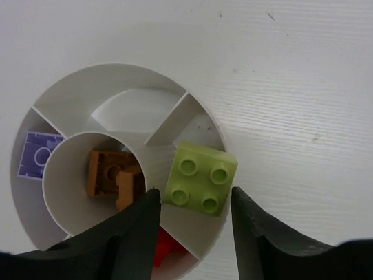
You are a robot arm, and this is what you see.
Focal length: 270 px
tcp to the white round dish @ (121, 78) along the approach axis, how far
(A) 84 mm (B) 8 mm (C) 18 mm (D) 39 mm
(A) 84 mm
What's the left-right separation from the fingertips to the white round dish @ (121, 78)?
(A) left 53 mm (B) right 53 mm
(A) left 53 mm
